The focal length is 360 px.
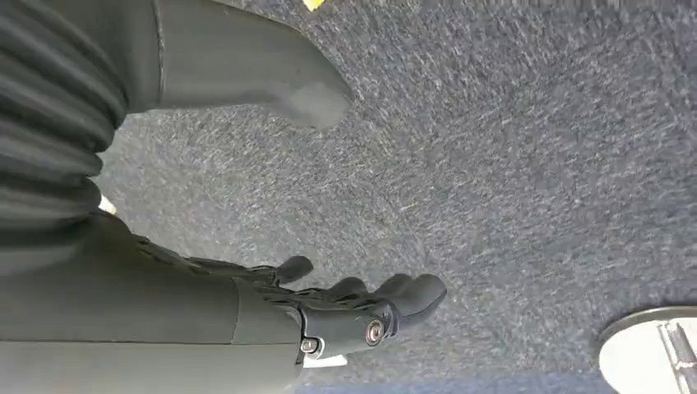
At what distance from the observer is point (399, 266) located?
0.94m

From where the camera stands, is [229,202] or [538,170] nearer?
[538,170]

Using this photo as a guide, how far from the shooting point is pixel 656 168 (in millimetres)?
596

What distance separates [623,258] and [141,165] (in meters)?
1.30

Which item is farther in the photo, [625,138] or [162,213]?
[162,213]

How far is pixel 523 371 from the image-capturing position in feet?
3.21

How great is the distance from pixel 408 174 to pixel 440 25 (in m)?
0.30

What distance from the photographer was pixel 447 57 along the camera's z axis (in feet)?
2.05

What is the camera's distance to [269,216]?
40.69 inches

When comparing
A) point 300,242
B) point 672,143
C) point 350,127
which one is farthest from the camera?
point 300,242

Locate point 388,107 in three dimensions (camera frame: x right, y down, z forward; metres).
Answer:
(0.080, -0.185, 0.716)

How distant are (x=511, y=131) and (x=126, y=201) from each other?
1.28 m

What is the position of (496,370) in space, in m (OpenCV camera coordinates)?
(0.428, 0.496, 1.020)

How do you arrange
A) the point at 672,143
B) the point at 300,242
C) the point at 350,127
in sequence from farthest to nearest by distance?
the point at 300,242
the point at 350,127
the point at 672,143

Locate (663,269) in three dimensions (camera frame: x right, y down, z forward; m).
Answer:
(0.611, 0.136, 0.682)

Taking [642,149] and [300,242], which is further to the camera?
[300,242]

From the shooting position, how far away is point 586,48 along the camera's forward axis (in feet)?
1.78

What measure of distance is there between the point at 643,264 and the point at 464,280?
1.166 ft

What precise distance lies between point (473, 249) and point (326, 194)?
0.38 meters

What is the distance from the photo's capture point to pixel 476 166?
2.337ft

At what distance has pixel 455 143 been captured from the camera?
70.3 cm

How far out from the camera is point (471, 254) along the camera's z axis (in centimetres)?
83.3

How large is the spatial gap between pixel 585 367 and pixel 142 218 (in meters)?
1.47
